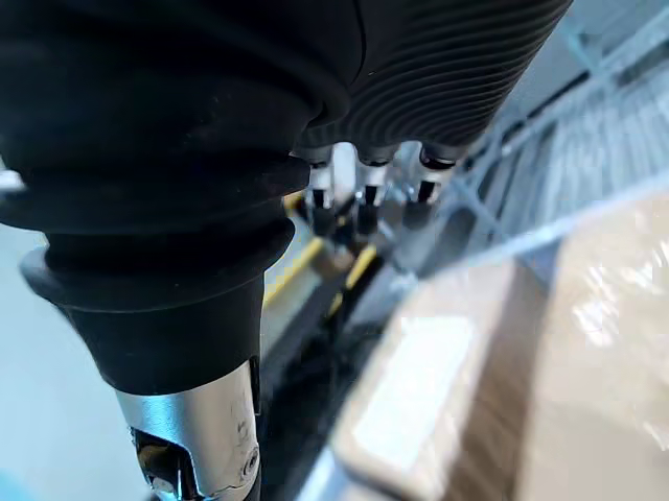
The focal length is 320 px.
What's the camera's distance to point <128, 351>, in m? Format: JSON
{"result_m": 0.067}
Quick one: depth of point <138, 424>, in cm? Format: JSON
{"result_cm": 7.8}
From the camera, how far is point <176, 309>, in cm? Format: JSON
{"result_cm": 6.5}
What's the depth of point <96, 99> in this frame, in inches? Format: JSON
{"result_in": 1.6}
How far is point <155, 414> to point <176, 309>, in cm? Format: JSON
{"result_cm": 3.1}
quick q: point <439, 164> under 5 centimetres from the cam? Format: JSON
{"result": false}
